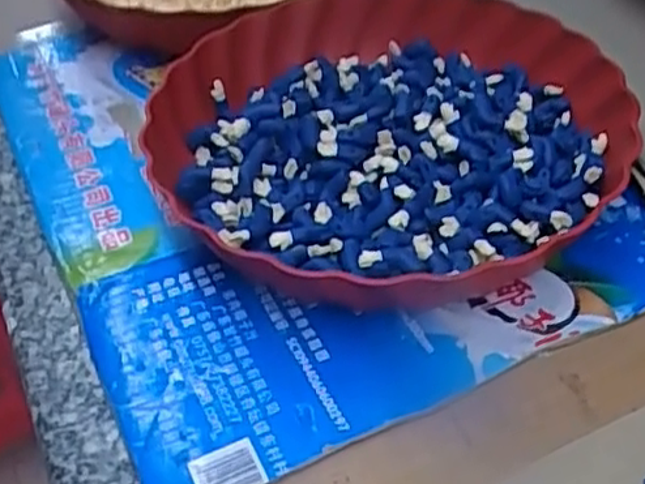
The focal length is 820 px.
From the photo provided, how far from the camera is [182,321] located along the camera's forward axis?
0.390m

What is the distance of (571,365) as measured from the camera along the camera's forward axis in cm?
35.8

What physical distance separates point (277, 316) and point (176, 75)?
177 millimetres

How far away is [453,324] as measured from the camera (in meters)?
0.375

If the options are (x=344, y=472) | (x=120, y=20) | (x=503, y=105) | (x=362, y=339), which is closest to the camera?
(x=344, y=472)

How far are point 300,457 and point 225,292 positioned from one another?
102 mm

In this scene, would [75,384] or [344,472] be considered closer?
[344,472]

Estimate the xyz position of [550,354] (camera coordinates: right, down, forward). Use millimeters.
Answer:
(103, 51, 364)

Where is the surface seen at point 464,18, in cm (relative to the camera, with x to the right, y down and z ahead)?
(9.2, -14.4, 53.3)

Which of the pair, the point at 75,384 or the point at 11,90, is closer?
the point at 75,384

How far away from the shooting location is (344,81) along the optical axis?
464 mm

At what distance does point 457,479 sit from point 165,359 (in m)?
0.141

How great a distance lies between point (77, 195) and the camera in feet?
1.553

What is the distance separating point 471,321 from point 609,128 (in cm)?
13.1

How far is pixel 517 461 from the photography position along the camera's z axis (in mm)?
324

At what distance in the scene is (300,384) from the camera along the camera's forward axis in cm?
35.8

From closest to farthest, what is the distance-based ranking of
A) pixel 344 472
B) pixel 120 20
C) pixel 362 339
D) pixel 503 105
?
pixel 344 472 < pixel 362 339 < pixel 503 105 < pixel 120 20

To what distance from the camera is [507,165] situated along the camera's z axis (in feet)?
1.322

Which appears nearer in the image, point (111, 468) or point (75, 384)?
point (111, 468)

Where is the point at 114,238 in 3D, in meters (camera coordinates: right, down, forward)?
(-0.109, -0.002, 0.440)

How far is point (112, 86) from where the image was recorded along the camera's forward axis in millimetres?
563

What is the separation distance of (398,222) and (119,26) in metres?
0.298

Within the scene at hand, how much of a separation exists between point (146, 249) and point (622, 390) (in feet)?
0.795
